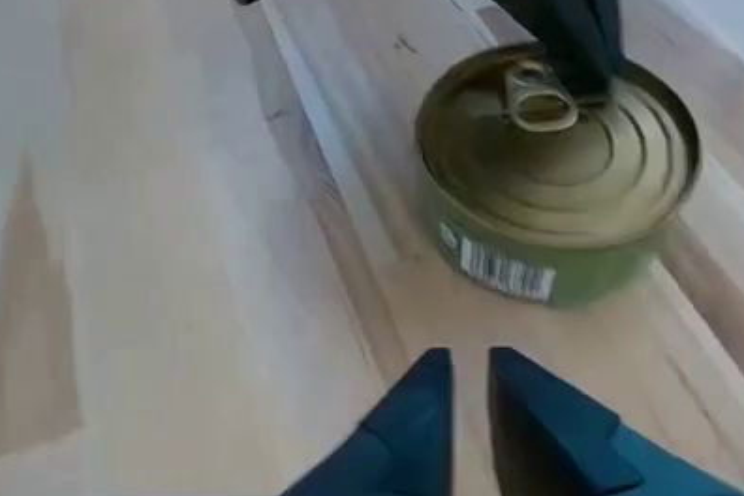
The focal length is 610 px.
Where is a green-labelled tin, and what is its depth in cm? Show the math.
Location: (560, 185)
Edges: (422, 150), (681, 202)
Apparent size = √((681 - 422)² + (202 - 150)²) = 264 px
Physical size ≈ 7.5 cm
Distance = focal length · physical size / apparent size = 610 · 7.5 / 264 = 17.3 cm
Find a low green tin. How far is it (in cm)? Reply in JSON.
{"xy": [555, 269], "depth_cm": 17.3}
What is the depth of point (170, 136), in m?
0.232
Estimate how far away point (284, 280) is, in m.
0.197
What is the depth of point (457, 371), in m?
0.179
